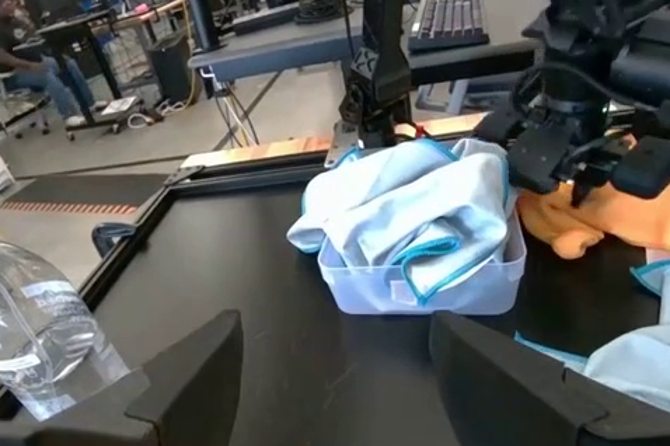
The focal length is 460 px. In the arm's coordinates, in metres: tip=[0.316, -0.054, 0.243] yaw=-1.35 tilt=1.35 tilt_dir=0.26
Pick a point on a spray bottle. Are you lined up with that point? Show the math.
Spray bottle: pixel (20, 314)
Spot straight below the gripper: below the picture
Gap right in the picture ≈ -0.247 m
Gap up in the picture ≈ 0.181 m
Picture right, in the arm's axes = (cos(yaw), sin(yaw)) = (cos(-1.35), sin(-1.35)) = (0.219, -0.976)
Picture up, in the arm's axes = (-sin(yaw), cos(yaw)) = (0.976, 0.219)
Move = gap right × picture right + gap up × picture up = -0.247 × (0.219, -0.976) + 0.181 × (0.976, 0.219) = (0.123, 0.281) m
New position = tip + move = (0.316, -0.054) + (0.123, 0.281) = (0.439, 0.227) m
Distance to move = √(0.123² + 0.281²) = 0.307 m
Lined up (within 0.02 m)? 0.307 ≥ 0.02, so no
